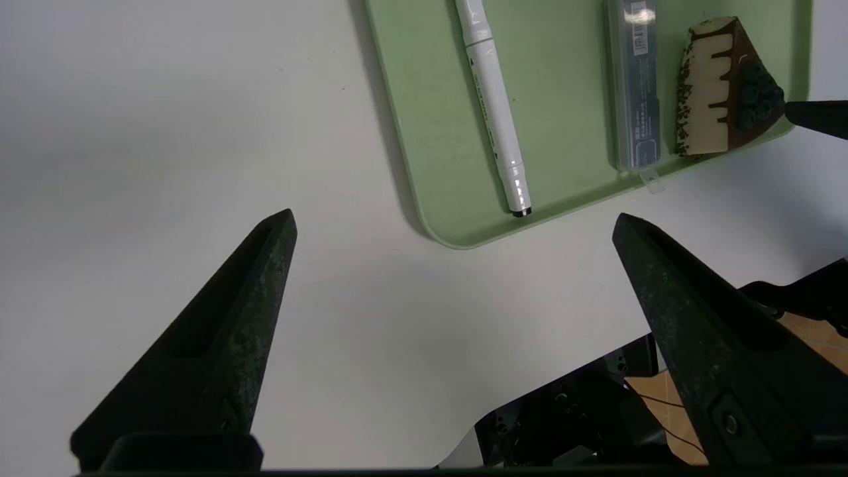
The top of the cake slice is 5.3 cm above the table.
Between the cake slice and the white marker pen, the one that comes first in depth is the white marker pen.
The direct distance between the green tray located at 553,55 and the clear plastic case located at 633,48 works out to 5.8 cm.
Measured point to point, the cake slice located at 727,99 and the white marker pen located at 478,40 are 19.1 cm apart.
